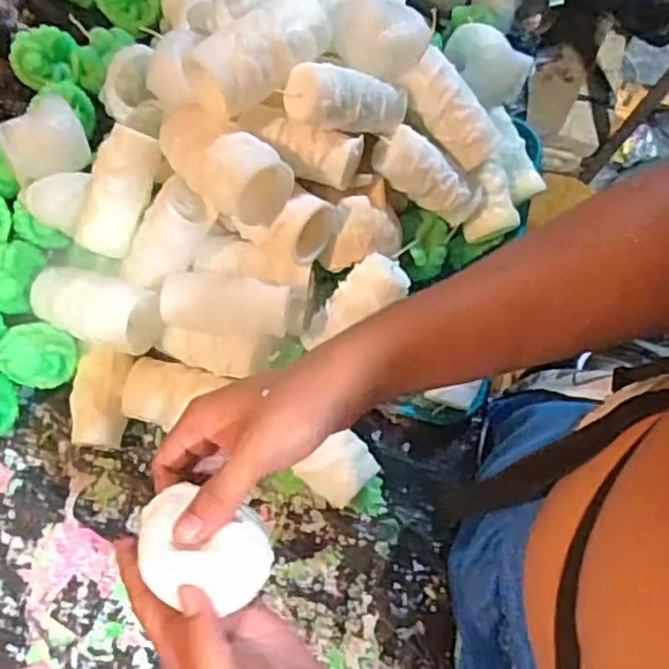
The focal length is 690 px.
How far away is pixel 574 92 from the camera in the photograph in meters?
1.19

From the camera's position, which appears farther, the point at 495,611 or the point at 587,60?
the point at 587,60

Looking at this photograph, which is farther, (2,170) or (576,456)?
(2,170)

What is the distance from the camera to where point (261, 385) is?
0.40 meters

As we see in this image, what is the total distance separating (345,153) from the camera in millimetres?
599

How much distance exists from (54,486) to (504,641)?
0.43 metres

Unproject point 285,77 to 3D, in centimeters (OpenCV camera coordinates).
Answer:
(-4.2, -20.9, 57.4)

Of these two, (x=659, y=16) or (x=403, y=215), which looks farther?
(x=659, y=16)

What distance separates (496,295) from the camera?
410mm

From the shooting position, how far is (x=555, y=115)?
3.957ft

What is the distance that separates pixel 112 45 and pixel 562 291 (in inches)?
21.70

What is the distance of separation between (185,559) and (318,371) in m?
0.12

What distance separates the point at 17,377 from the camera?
2.117 ft

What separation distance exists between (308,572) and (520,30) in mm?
629

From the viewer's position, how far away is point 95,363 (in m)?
0.65

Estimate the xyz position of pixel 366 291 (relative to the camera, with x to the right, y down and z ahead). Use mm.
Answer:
(27, -38, 630)

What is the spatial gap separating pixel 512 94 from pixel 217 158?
34.6 centimetres

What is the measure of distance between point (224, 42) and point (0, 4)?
0.86 metres

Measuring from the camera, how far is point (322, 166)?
605 millimetres

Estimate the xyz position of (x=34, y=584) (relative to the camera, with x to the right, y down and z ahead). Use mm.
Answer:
(-285, 236, 630)

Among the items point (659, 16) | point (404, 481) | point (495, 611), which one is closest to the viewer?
point (495, 611)

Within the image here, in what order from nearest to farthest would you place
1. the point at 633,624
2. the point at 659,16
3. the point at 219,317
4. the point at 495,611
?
the point at 633,624, the point at 495,611, the point at 219,317, the point at 659,16

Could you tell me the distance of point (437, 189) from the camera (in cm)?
65.4
